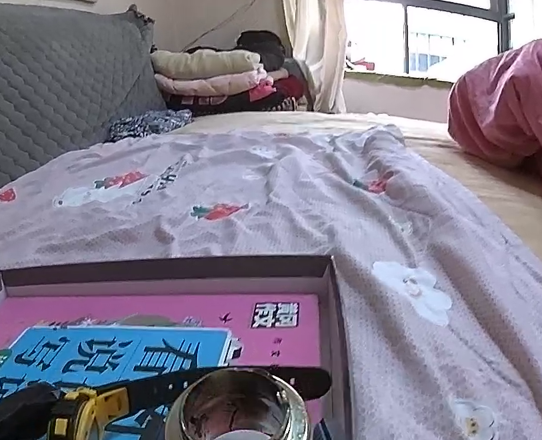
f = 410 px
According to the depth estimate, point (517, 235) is 46.3 centimetres from the camera.
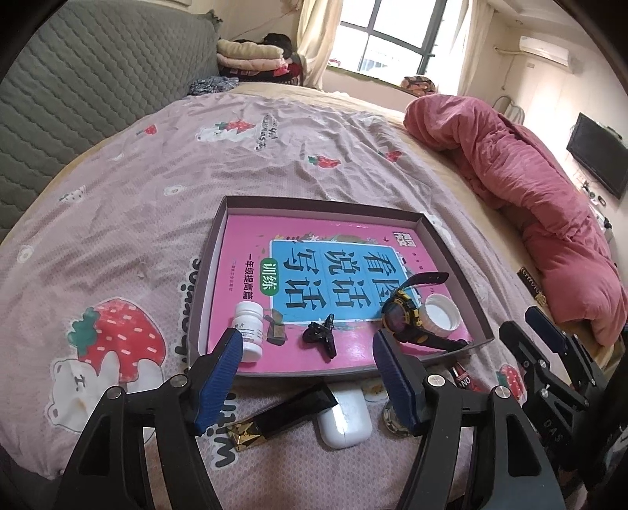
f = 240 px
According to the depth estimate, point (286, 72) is 138.6 centimetres from the camera.
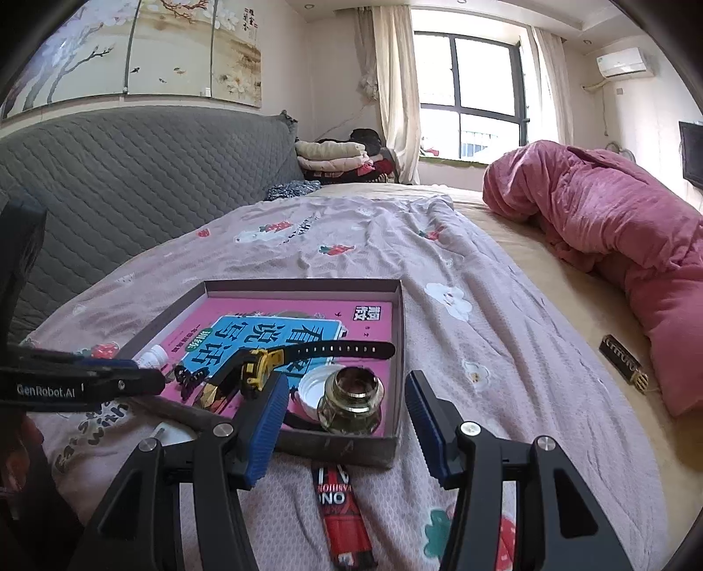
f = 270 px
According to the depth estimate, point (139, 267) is 53.0 centimetres from the camera.
